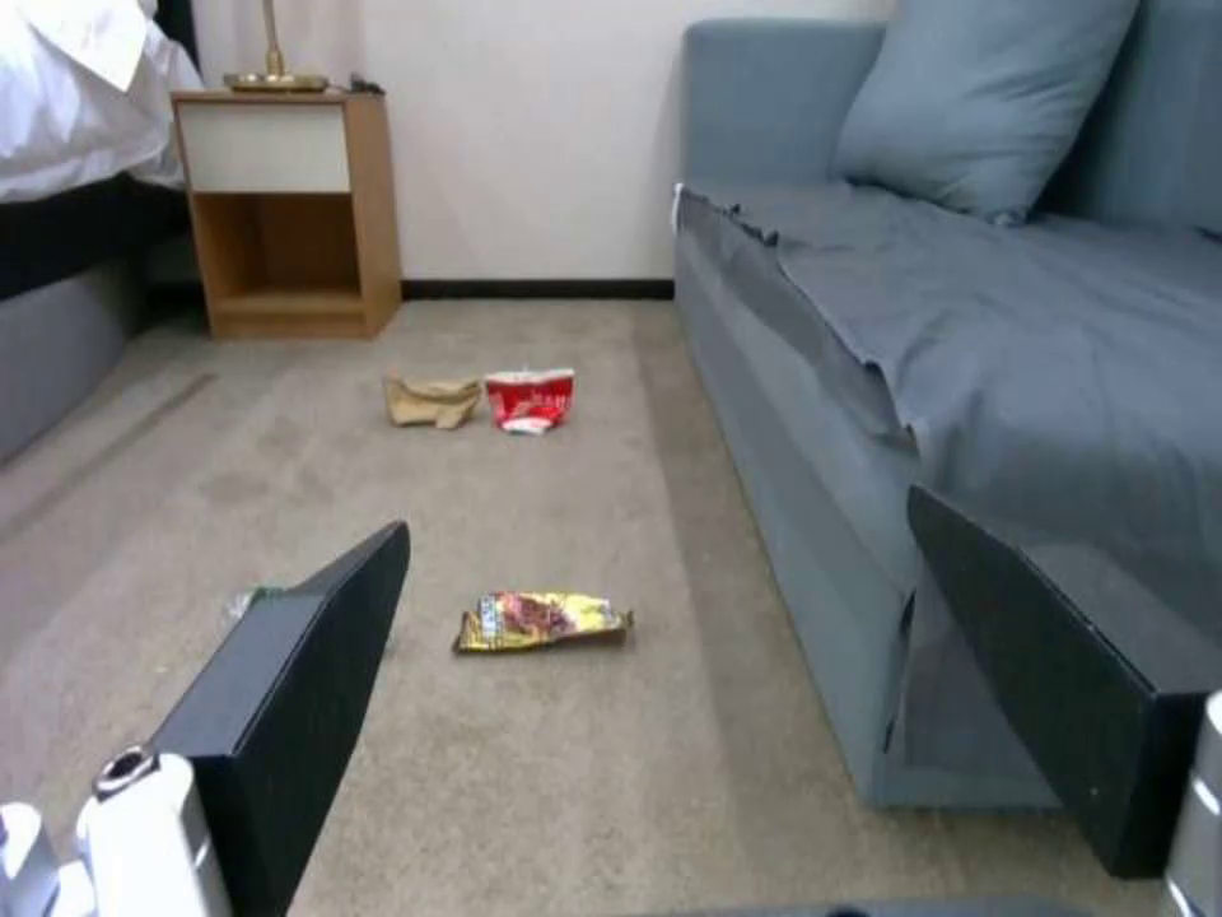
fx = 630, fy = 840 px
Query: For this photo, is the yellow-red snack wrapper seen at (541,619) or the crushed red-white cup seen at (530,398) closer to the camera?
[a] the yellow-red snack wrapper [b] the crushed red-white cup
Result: a
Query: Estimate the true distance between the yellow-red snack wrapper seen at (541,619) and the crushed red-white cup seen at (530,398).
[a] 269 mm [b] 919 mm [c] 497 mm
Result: c
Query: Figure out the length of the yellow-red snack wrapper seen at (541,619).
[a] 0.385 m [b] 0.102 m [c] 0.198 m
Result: c
